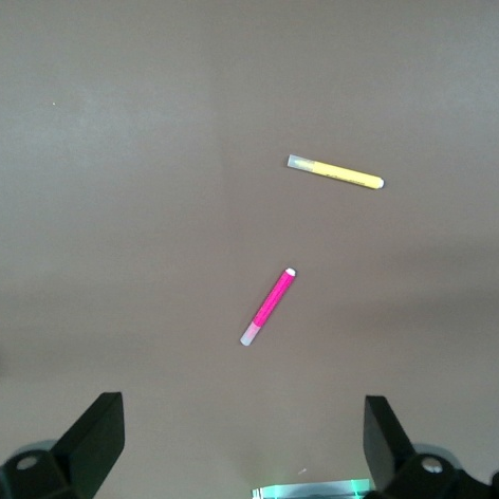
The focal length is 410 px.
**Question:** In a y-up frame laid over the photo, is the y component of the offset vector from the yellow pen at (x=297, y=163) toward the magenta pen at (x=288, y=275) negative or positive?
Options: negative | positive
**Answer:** negative

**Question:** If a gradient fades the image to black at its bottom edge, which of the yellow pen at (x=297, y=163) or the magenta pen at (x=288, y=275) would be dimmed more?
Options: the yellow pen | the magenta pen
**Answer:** the magenta pen

